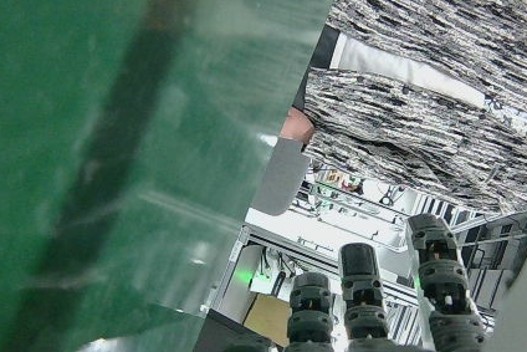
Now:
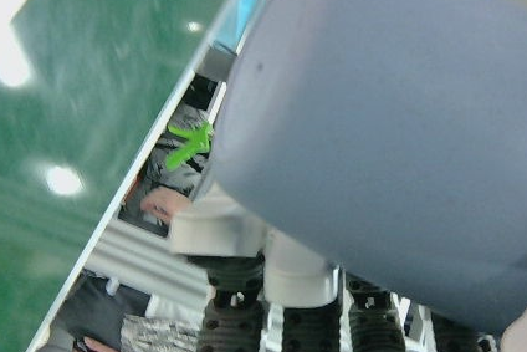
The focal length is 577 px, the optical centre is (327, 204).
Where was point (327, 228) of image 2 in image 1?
out of view
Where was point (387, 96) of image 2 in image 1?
out of view
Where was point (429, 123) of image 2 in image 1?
out of view
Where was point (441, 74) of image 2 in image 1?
out of view
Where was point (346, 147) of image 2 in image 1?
out of view
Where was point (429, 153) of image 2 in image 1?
out of view
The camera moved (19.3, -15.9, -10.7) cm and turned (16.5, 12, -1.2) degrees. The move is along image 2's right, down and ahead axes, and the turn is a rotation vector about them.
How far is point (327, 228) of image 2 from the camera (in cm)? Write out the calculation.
In image 1: out of view, so can't triangulate
Estimated depth ≈ 12.4 cm
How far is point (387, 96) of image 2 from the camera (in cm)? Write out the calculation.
In image 1: out of view, so can't triangulate
Estimated depth ≈ 10.7 cm
